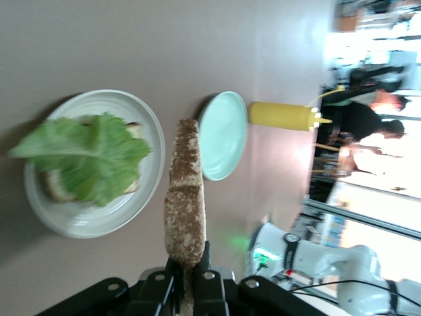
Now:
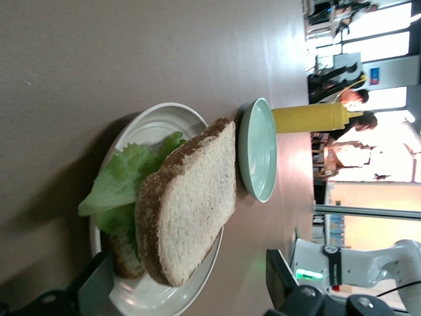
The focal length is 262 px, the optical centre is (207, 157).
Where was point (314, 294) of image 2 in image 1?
on the gripper
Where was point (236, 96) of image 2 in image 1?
[204, 86]
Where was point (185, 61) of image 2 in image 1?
[144, 55]
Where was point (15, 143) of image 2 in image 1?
out of view
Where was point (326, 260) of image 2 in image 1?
[284, 246]
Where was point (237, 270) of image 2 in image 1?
hidden
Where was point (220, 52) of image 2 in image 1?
[190, 47]
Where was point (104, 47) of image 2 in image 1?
[61, 44]
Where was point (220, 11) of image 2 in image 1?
[196, 11]
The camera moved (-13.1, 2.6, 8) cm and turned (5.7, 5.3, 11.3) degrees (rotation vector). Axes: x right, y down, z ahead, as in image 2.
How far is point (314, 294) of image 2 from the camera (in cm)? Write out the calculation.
Match in image 1: it moves with the camera, so can't triangulate
Depth ≈ 10.2 cm
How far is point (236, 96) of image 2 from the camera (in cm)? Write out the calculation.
Match in image 1: (204, 86)
Lens distortion: small
Without the rotation = (204, 86) rotated by (-5.7, -5.3, -11.3) degrees = (169, 117)
Parallax in x = 169 - 236 = -67 px
Pixels from centre = 169 - 207 = -38 px
Depth = (focal length · move right - pixels from centre · move ahead) / parallax = (262 · (-13.1) - (-38) · 8) / (-67) = (-3432.2 - (-304)) / (-67) = -3128.2 / (-67) = 46.7 cm
